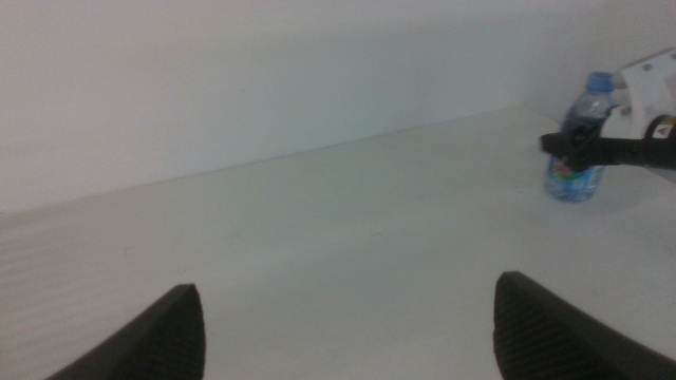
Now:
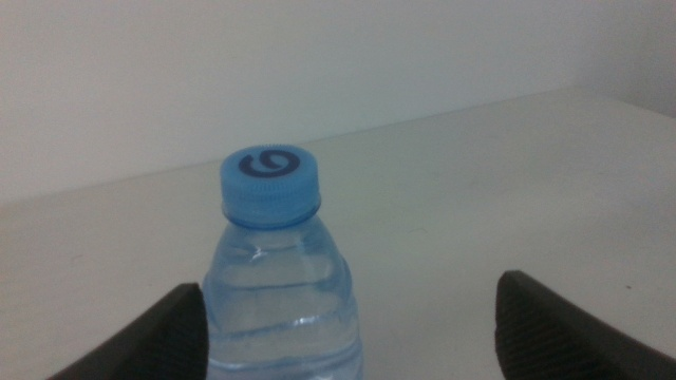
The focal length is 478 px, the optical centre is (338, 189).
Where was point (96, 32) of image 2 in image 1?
[138, 80]
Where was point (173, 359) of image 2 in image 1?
on the gripper
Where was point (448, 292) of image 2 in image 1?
[395, 283]
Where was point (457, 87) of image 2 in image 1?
[421, 105]
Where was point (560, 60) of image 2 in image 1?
[509, 79]
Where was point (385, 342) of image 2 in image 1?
[349, 318]
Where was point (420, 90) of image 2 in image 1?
[390, 109]
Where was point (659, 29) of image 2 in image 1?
[597, 50]
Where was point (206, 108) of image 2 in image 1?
[219, 131]
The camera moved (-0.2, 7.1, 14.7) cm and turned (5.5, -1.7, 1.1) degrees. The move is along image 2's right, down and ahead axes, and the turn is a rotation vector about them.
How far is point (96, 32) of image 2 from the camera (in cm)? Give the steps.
Same point in image 1: (138, 80)
Lens distortion: small
With the camera's turn undone = (138, 80) rotated by (-5.5, 1.7, -1.1) degrees = (156, 132)
Shift in y = 132 - 32 = 100 px
Pixels from centre = 132 - 189 = -57 px
Depth = (focal length * move down - pixels from centre * move ahead) / shift = (478 * 7.1 - (-57) * 14.7) / 100 = (3393.8 - (-837.9)) / 100 = 4231.7 / 100 = 42.3 cm
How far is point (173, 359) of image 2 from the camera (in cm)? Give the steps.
Same point in image 1: it moves with the camera, so can't triangulate
Depth by eye ~ 9.8 cm
